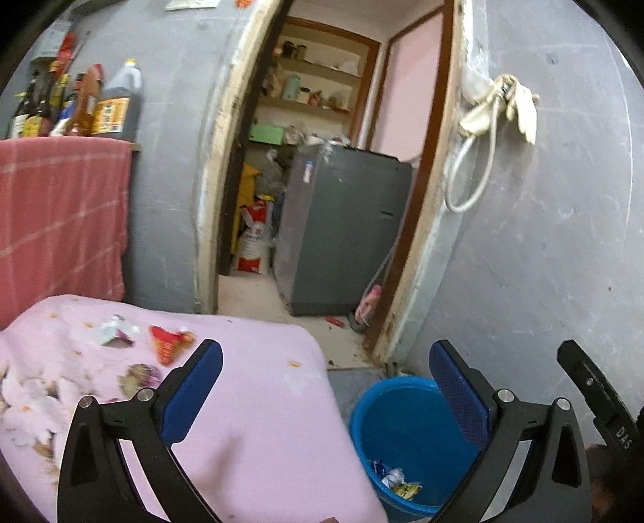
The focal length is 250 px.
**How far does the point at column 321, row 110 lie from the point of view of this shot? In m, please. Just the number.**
1.643

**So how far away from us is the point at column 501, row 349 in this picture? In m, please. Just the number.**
0.572

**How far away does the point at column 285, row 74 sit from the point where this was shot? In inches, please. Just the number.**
57.8

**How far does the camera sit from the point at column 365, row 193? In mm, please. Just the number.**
1079

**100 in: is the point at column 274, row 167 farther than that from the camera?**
No.

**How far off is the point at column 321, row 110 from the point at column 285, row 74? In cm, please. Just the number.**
43.8

